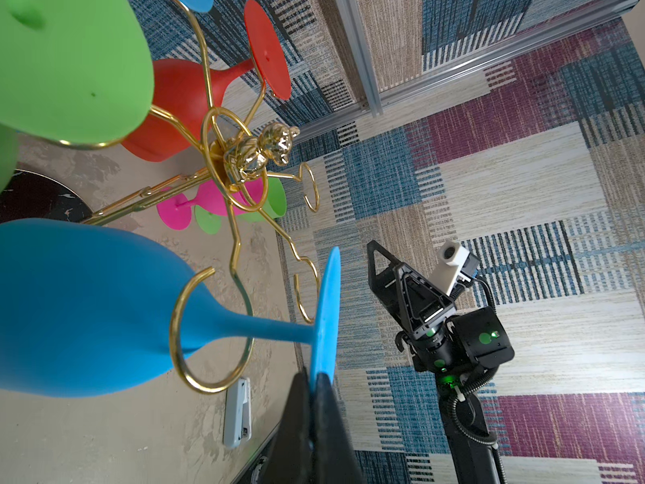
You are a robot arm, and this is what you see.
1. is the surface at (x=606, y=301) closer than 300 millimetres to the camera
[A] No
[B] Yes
A
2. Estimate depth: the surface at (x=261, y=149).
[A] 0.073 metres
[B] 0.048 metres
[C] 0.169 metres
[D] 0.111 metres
C
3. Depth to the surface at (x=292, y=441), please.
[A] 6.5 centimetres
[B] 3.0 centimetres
A
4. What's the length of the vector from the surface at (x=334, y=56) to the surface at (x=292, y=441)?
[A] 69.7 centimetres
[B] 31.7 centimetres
A
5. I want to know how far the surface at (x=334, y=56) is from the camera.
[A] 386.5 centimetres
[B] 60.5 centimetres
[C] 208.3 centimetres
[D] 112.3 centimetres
B
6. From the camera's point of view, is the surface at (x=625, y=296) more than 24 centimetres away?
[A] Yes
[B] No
A
